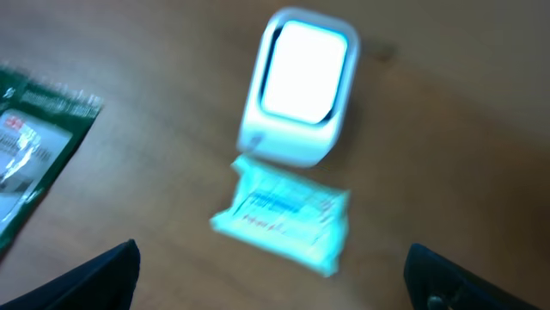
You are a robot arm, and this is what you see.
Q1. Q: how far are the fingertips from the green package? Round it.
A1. 30cm.

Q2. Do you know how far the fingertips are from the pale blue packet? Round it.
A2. 21cm.

